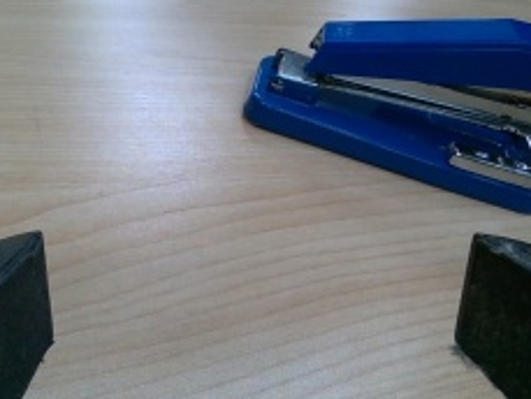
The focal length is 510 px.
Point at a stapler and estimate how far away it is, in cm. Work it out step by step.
Pixel: (425, 105)
Endpoints: (407, 175), (455, 20)
Size in the image = sqrt((455 - 407)**2 + (175 - 20)**2) = 162 px
Actual size ~ 6.1 cm
Distance = focal length * actual size / size in the image = 510 * 6.1 / 162 = 19.2 cm
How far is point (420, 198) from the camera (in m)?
0.20
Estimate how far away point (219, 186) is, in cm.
18.1
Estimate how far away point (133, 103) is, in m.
0.20
